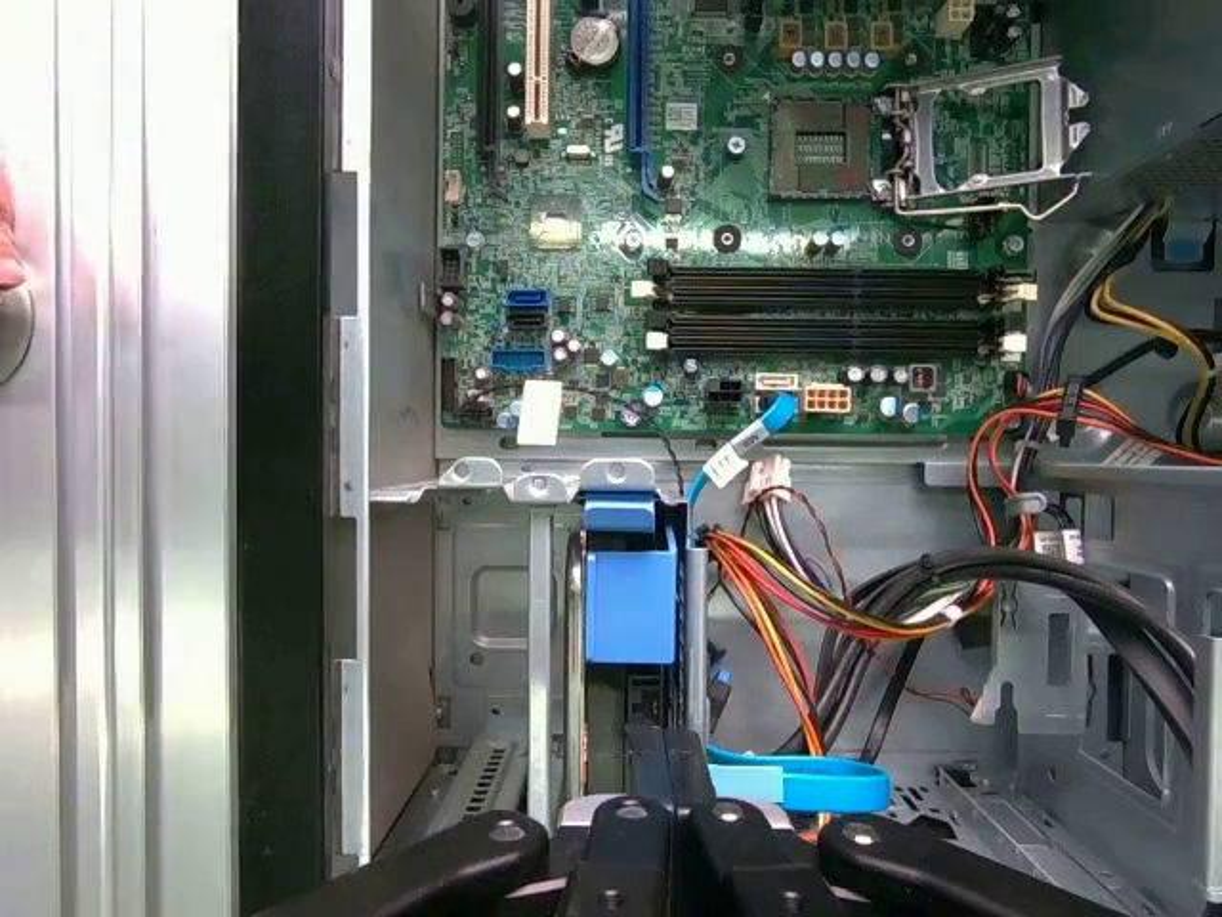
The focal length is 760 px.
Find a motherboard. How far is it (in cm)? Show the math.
Position in the image: (680, 239)
Edges: (442, 214), (1026, 219)
Apparent size = √((1026 − 442)² + (219 − 214)²) = 584 px
True size ≈ 24.1 cm
Distance = focal length × true size / apparent size = 760 × 24.1 / 584 = 31.4 cm
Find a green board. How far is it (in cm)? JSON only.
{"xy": [701, 100], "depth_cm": 31.1}
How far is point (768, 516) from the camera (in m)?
0.31
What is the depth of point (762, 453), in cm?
32.0
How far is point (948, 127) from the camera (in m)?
0.31
